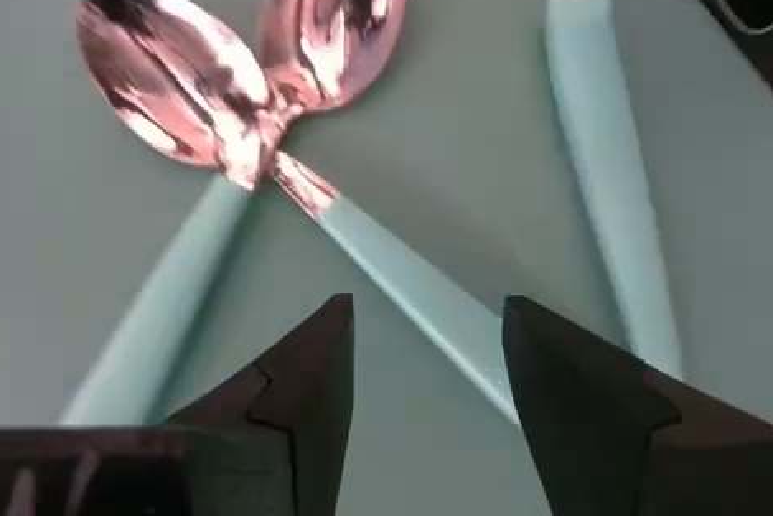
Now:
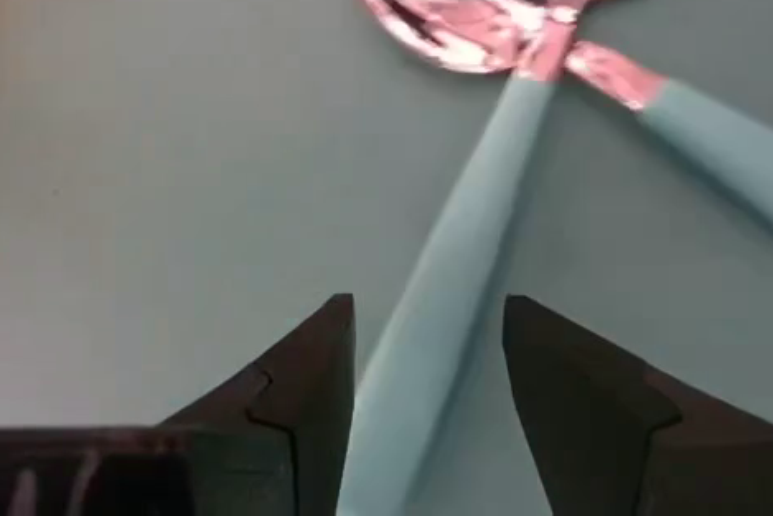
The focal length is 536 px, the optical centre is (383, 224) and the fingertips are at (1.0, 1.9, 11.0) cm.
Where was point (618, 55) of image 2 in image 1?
[308, 169]
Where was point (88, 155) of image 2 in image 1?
out of view
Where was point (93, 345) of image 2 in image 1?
out of view
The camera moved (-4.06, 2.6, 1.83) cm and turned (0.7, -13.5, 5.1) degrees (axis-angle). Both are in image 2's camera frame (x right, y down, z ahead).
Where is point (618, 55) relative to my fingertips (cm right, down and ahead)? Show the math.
Same point in image 1: (308, 169)
Lens distortion: small
Without the rotation = (308, 169) rotated by (-0.7, 13.5, -5.1) degrees = (431, 177)
Shift in x = 431 - 618 = -187 px
Pixels from centre = 431 - 383 = 48 px
Depth = (focal length × move right - pixels from centre × move ahead) / shift = (536 × (-4.06) - 48 × 1.83) / (-187) = (-2176.16 - 87.84) / (-187) = -2264 / (-187) = 12.1 cm
Right of the camera = (x - centre x) × depth / focal length = (618 - 383) × 12.1 / 536 = 5.3 cm
Down from the camera = (y - centre y) × depth / focal length = (55 - 224) × 12.1 / 536 = -3.8 cm
From the fingertips = (right, down, depth) - fingertips = (5.3, -3.8, 12.1) - (1.0, 1.9, 11.0) = (4.3, -5.7, 1.1) cm
Between the fingers? no
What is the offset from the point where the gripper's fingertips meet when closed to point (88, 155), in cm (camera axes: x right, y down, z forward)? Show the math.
Same point in image 1: out of view, so can't triangulate
Depth by eye ≈ 15.3 cm
Right of the camera = (x - centre x) × depth / focal length = (88 - 383) × 15.3 / 536 = -8.4 cm
Down from the camera = (y - centre y) × depth / focal length = (155 - 224) × 15.3 / 536 = -2.0 cm
From the fingertips = (right, down, depth) - fingertips = (-8.4, -2.0, 15.3) - (1.0, 1.9, 11.0) = (-9.4, -3.9, 4.3) cm
Between the fingers? no
